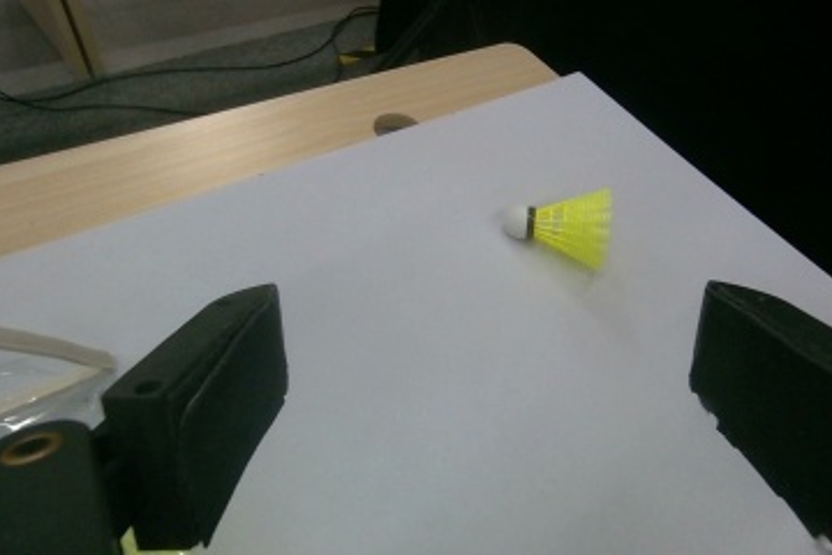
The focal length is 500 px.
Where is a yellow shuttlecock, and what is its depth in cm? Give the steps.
Location: (567, 225)
Edges: (502, 228), (608, 228)
Span in the image = 608 - 502 = 106 px
True span ~ 8.3 cm
Depth = focal length * true span / span in the image = 500 * 8.3 / 106 = 39.2 cm
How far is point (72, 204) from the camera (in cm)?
36.2
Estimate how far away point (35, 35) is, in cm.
136.7
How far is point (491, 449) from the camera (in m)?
0.311
